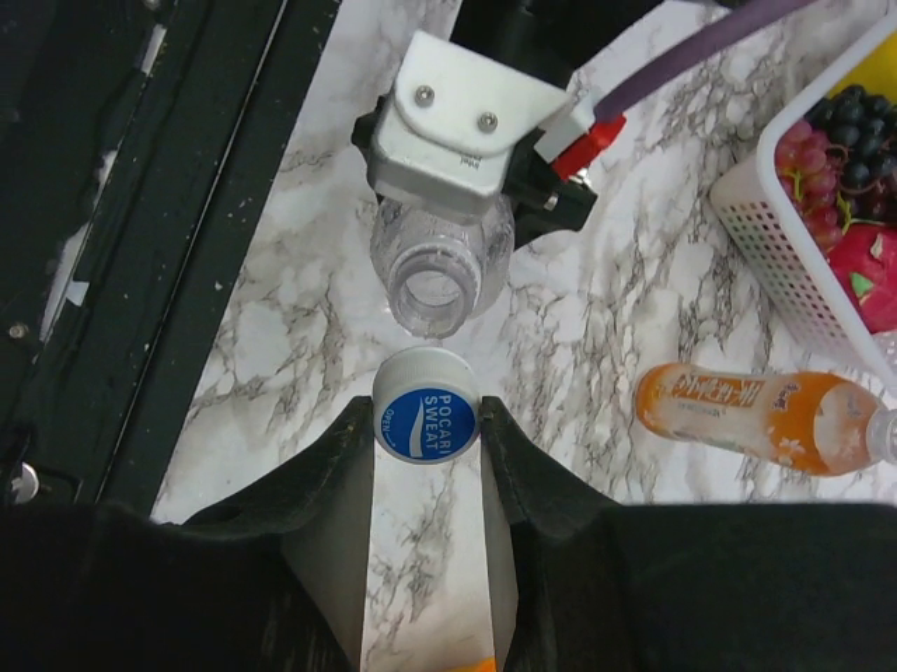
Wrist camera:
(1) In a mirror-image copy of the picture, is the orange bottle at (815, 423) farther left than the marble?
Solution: yes
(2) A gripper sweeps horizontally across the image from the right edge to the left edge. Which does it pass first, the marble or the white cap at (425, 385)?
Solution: the marble
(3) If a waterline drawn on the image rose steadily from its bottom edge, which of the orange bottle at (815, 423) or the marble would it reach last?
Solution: the marble
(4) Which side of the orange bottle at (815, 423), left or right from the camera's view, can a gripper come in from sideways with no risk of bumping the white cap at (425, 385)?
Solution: right
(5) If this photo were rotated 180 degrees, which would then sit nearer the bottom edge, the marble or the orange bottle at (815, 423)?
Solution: the marble
